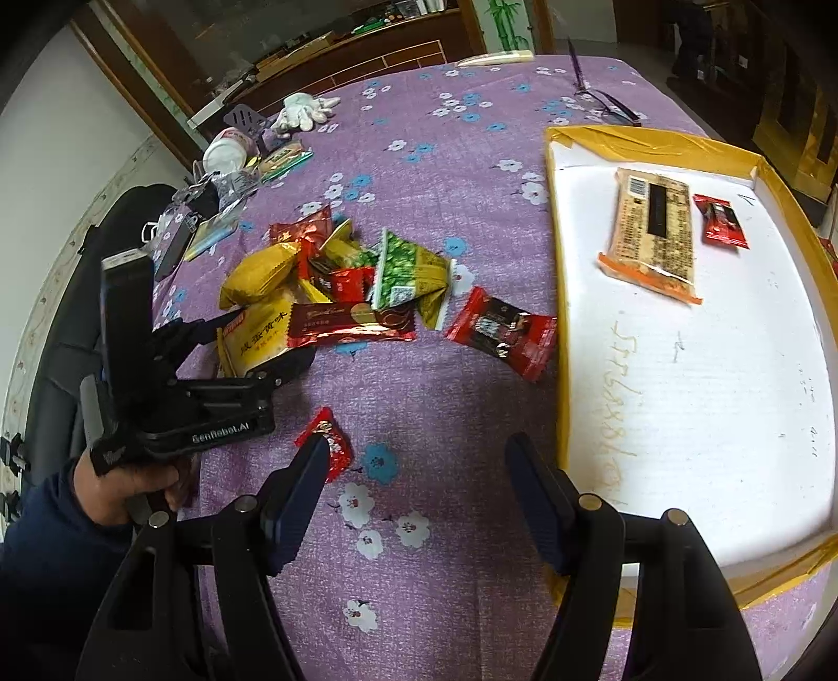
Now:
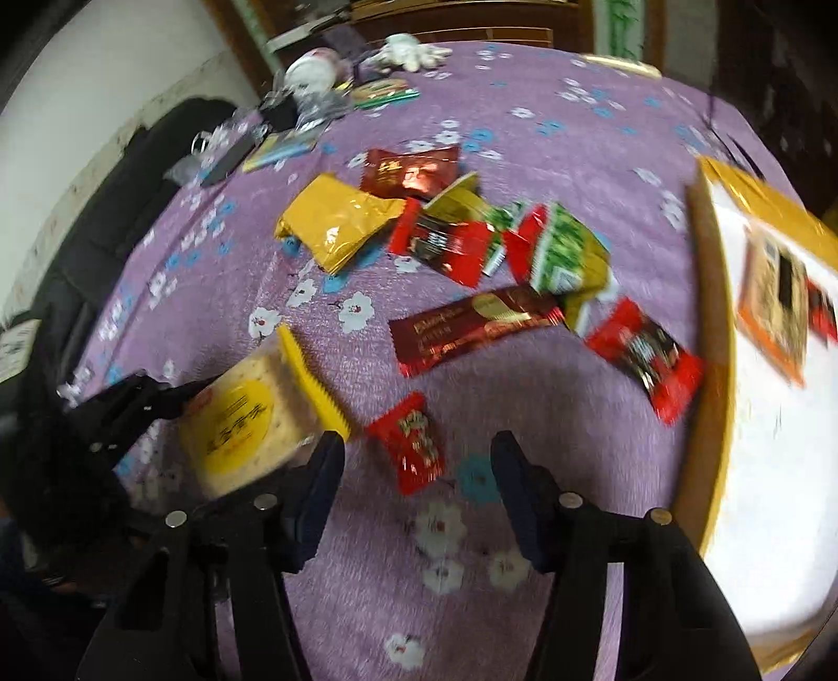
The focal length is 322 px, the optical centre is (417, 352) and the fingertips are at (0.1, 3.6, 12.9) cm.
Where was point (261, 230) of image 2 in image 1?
[208, 309]
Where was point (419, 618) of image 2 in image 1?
[363, 583]
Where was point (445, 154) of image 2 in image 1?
[323, 214]
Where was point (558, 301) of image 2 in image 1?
[415, 308]
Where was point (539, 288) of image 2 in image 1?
[379, 307]
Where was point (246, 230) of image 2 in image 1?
[197, 312]
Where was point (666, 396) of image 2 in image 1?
[524, 358]
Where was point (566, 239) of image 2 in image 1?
[398, 260]
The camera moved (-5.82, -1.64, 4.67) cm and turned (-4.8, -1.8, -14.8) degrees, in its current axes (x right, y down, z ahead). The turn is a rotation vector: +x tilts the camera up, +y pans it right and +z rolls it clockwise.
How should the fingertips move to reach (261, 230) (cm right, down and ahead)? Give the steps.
Same point in image 1: (208, 309)
Lens distortion: too large to triangulate
Estimated depth ≈ 25.2 cm
Right of the camera ≈ -14.2 cm
Down from the camera ≈ -11.1 cm
From the fingertips = (right, down, depth) − fingertips = (-14.2, -11.1, 25.2) − (0.1, 3.6, 12.9) = (-14.3, -14.7, 12.3) cm
Between the fingers? no
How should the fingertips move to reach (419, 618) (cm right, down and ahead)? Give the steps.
Same point in image 1: (363, 583)
Lens distortion: too large to triangulate
Estimated depth ≈ 11.1 cm
Right of the camera ≈ 0.1 cm
Down from the camera ≈ 12.2 cm
From the fingertips = (right, down, depth) − fingertips = (0.1, 12.2, 11.1) − (0.1, 3.6, 12.9) = (0.0, 8.6, -1.8) cm
Between the fingers? no
